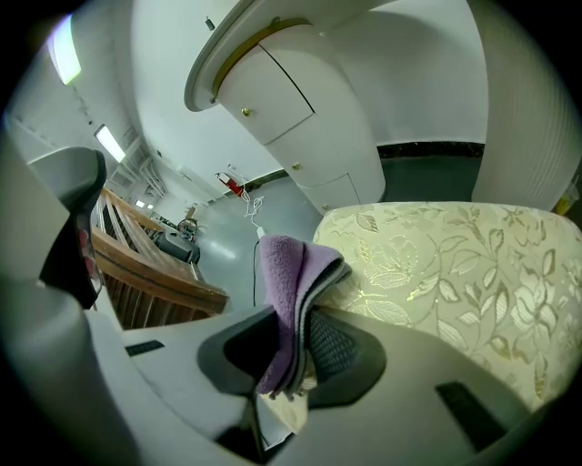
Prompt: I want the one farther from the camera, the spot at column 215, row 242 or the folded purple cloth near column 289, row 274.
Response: the spot at column 215, row 242

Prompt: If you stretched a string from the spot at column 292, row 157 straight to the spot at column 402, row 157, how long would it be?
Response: Approximately 690 mm.

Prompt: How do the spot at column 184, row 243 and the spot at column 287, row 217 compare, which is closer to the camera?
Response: That would be the spot at column 287, row 217.

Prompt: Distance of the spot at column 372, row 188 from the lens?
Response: Looks like 495 mm.

